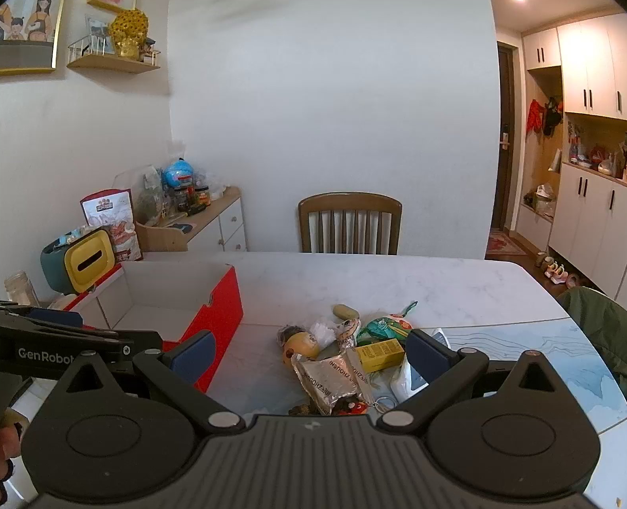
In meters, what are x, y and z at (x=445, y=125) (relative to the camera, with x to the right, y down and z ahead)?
(0.608, -0.596, 1.174)

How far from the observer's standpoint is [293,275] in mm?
684

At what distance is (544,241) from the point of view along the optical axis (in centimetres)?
214.3

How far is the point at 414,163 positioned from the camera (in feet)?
4.162

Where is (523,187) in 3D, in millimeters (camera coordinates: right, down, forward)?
(2203, -717, 2482)

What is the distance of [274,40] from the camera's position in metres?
1.075

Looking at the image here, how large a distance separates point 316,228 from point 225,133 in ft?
2.045

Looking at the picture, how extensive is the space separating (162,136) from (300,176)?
2.299ft

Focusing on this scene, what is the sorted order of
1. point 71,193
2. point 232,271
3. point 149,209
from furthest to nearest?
point 149,209 > point 71,193 > point 232,271

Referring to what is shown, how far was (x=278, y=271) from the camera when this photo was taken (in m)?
0.704

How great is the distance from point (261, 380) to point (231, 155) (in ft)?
3.844

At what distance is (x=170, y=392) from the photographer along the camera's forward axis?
63mm

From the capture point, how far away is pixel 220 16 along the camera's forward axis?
3.351 ft

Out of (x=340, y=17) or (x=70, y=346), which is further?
(x=340, y=17)

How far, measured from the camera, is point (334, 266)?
0.714 m

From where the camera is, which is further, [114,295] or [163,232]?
[163,232]

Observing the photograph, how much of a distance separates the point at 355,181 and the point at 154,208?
2.868 ft

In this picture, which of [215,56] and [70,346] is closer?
[70,346]

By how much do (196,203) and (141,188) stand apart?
0.869ft

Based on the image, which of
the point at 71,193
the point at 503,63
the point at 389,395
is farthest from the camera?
the point at 503,63

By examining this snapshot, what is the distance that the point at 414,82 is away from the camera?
1.109m

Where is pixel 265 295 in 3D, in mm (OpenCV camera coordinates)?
(-101, 85, 611)

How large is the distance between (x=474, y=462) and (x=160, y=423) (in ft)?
0.206
